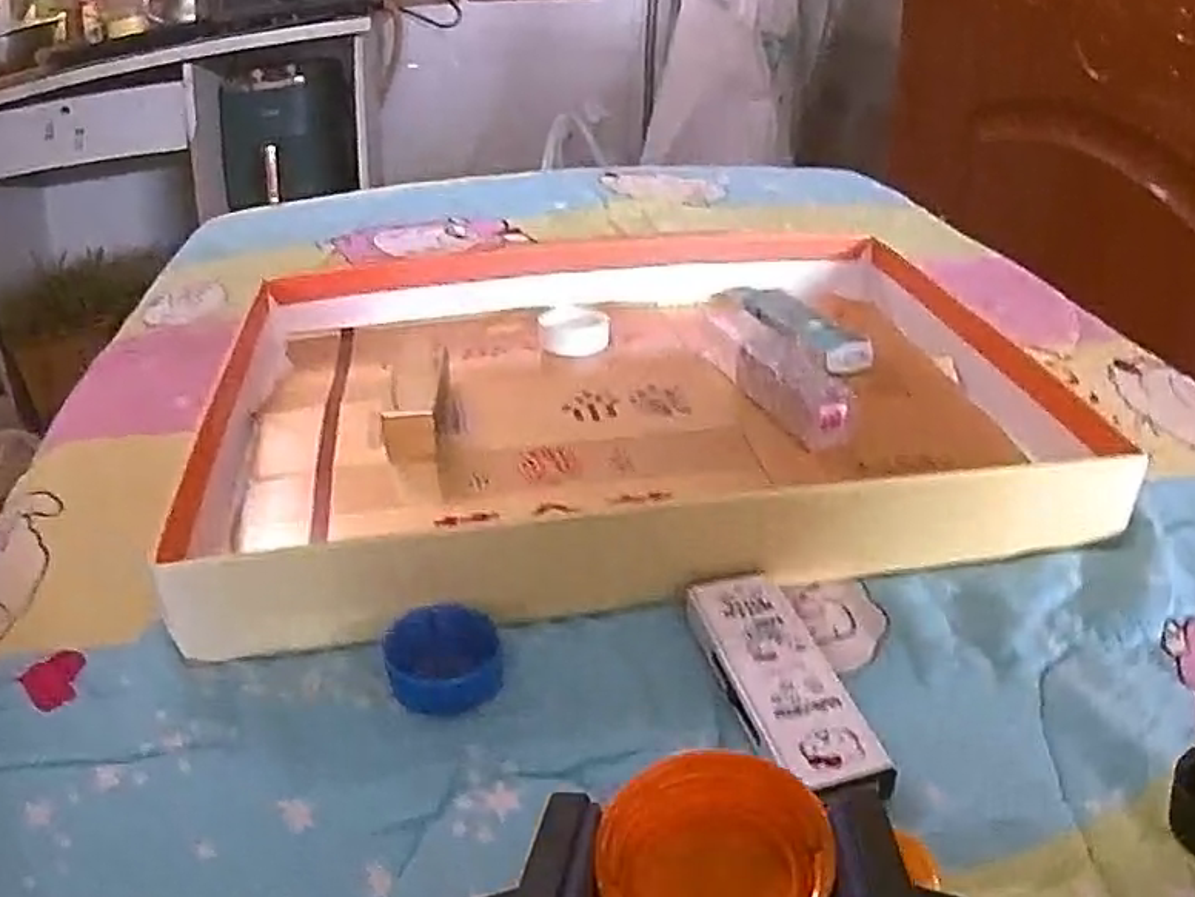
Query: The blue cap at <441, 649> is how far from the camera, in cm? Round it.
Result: That's 23cm.
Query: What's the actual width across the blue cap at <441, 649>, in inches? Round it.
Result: Something like 1in.
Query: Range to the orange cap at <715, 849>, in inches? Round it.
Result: Its depth is about 5in.
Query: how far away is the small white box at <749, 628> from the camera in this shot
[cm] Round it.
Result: Roughly 24cm.
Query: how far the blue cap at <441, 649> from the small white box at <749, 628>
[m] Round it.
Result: Approximately 0.08m.
